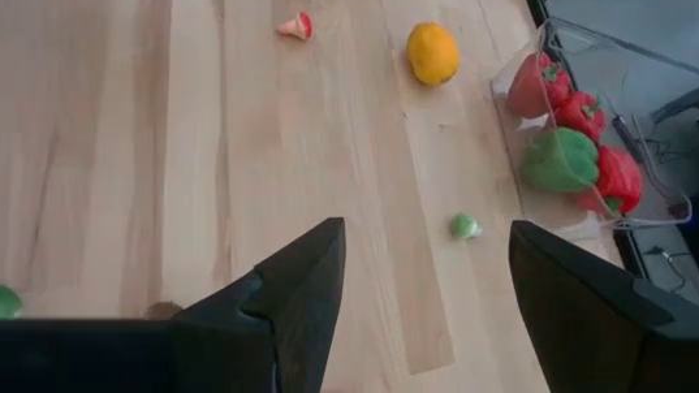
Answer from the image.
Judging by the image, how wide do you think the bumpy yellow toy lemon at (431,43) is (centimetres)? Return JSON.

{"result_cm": 5.9}

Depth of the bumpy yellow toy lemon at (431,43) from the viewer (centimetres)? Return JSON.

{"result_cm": 47.8}

